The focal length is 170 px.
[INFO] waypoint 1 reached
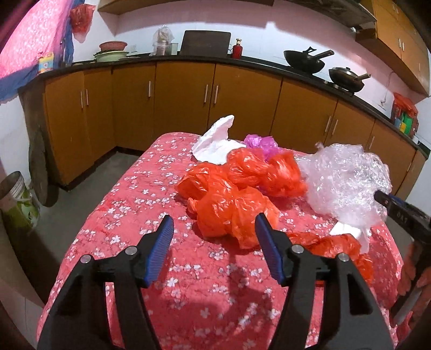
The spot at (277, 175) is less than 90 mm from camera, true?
No.
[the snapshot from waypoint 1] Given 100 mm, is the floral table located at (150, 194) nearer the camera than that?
No.
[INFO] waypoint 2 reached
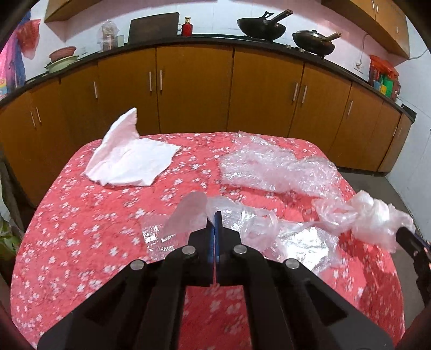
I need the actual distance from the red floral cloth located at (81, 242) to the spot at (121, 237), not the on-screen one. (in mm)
56 mm.
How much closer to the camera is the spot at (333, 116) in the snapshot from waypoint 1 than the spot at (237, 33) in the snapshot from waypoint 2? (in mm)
139 mm.
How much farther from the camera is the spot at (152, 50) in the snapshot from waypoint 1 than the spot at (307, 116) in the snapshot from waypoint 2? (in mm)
375 mm.
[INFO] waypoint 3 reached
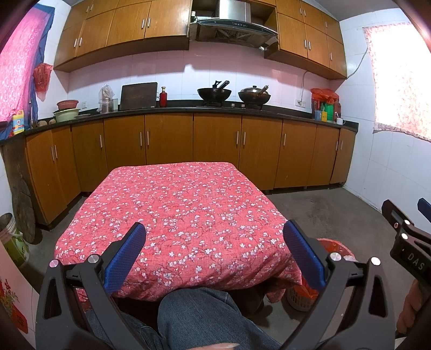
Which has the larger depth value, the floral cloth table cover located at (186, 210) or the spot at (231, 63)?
The spot at (231, 63).
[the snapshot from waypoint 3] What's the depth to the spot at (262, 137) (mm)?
1330 mm.
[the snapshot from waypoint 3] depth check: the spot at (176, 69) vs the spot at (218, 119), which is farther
The spot at (176, 69).
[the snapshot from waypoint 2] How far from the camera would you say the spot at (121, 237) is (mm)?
148 mm.
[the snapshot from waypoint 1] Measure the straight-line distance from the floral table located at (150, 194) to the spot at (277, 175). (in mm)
173 mm.
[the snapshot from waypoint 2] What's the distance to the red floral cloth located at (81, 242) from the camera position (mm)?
131 mm.
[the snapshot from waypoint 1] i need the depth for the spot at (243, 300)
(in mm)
120 mm.
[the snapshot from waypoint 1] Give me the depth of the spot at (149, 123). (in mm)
1038 mm.
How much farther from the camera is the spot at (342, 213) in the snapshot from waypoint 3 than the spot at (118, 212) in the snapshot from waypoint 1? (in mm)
1000 mm.
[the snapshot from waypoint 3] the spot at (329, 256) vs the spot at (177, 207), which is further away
The spot at (177, 207).
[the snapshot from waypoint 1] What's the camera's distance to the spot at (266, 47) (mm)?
1056 mm.
